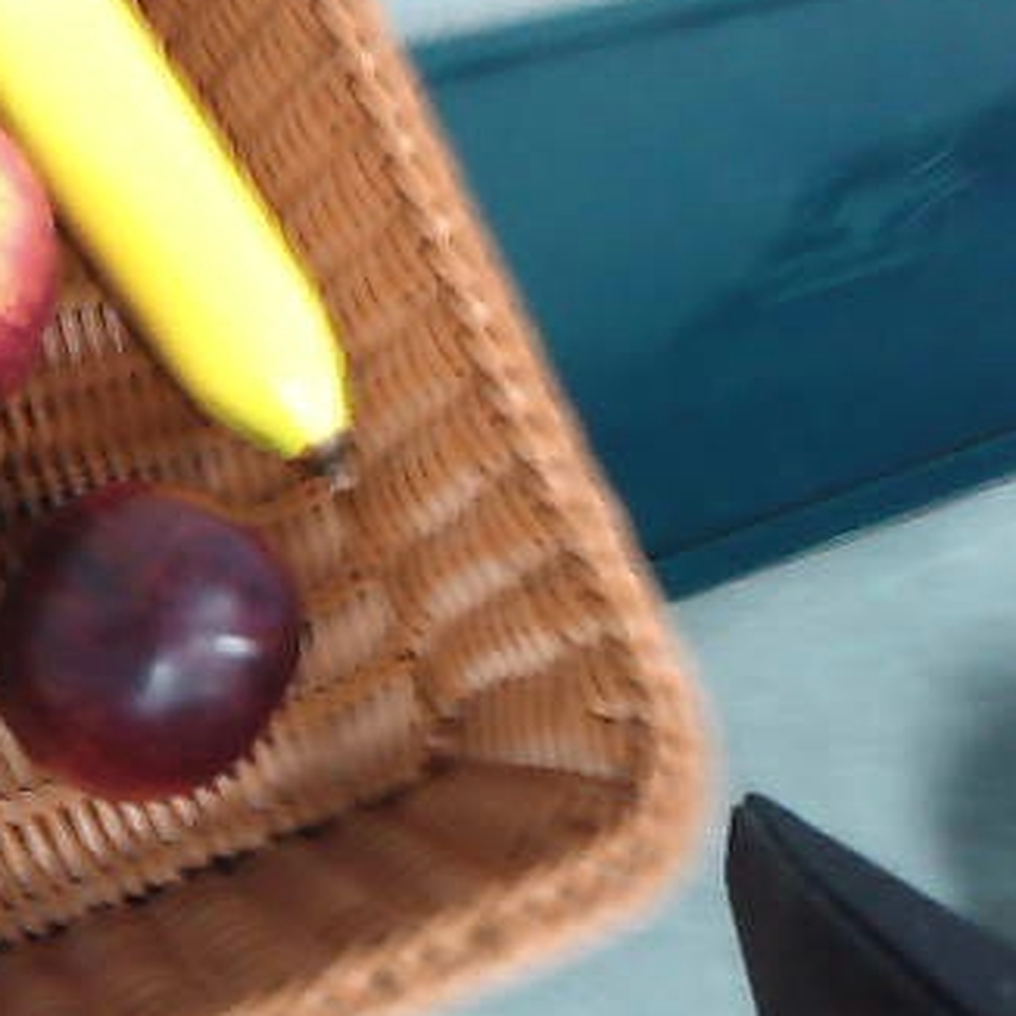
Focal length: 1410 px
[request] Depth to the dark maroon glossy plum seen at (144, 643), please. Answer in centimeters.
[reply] 24.9
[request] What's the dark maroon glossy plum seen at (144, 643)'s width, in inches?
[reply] 2.2
